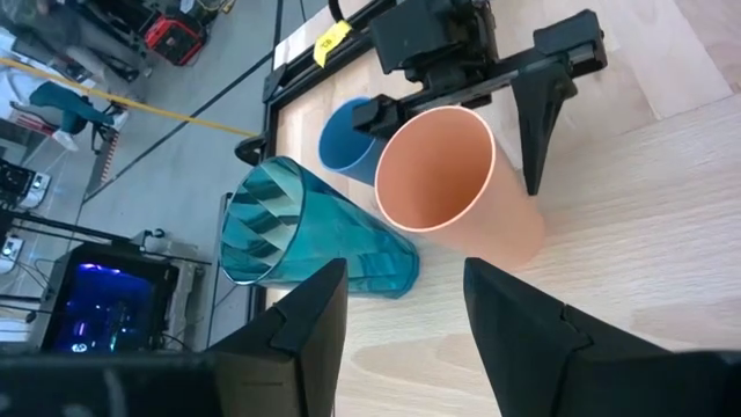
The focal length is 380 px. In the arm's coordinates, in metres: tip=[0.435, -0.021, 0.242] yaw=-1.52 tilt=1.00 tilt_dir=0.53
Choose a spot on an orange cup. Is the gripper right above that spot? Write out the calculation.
Orange cup: at (446, 184)
Spot straight below the gripper: (561, 352)
Error right in the picture ≈ -0.033 m
Error up in the picture ≈ 0.101 m
Picture right, in the arm's axes = (cos(yaw), sin(yaw)) = (cos(-1.52), sin(-1.52)) = (0.051, -0.999)
Picture up, in the arm's axes = (-sin(yaw), cos(yaw)) = (0.999, 0.051)
Move = error right × picture right + error up × picture up = -0.033 × (0.051, -0.999) + 0.101 × (0.999, 0.051) = (0.099, 0.038) m
Target = tip + move = (0.435, -0.021) + (0.099, 0.038) = (0.534, 0.017) m
Length of the move = √(0.099² + 0.038²) = 0.106 m
Lined up (within 0.02 m)? 0.106 ≥ 0.02, so no
